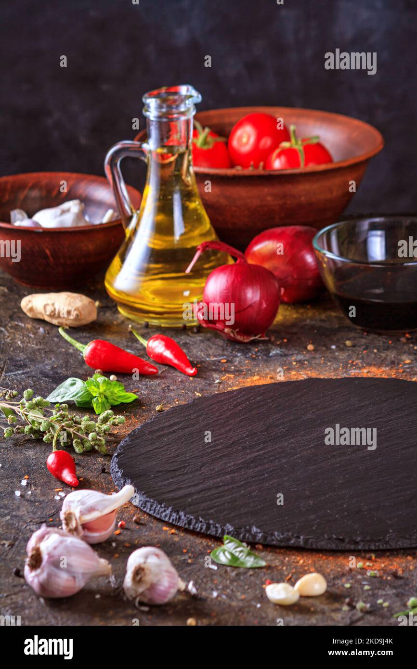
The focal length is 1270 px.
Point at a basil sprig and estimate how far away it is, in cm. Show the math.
Position in the image: (92, 392)
Edge pixels: (51, 392), (136, 394)
Size in the image = sqrt((136 - 51)^2 + (394 - 392)^2) = 85 px
Physical size: about 5.9 cm
Depth = focal length * physical size / size in the image = 1270 * 5.9 / 85 = 88.2 cm
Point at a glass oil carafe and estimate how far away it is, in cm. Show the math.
Position in the image: (161, 218)
Edge pixels: (156, 324), (166, 87)
Size in the image = sqrt((166 - 156)^2 + (324 - 87)^2) = 237 px
Physical size: about 18.2 cm
Depth = focal length * physical size / size in the image = 1270 * 18.2 / 237 = 97.5 cm
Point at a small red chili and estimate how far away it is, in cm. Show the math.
Position in the image: (110, 356)
Edge pixels: (59, 333), (156, 373)
Size in the image = sqrt((156 - 59)^2 + (373 - 333)^2) = 105 px
Physical size: about 7.7 cm
Depth = focal length * physical size / size in the image = 1270 * 7.7 / 105 = 93.1 cm
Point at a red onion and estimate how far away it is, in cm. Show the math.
Position in the image: (238, 296)
Edge pixels: (209, 241), (257, 338)
Size in the image = sqrt((257 - 209)^2 + (338 - 241)^2) = 108 px
Physical size: about 8.1 cm
Depth = focal length * physical size / size in the image = 1270 * 8.1 / 108 = 95.2 cm
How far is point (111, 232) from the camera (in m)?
1.035
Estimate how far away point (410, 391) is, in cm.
88.7
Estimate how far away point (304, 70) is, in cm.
136.2
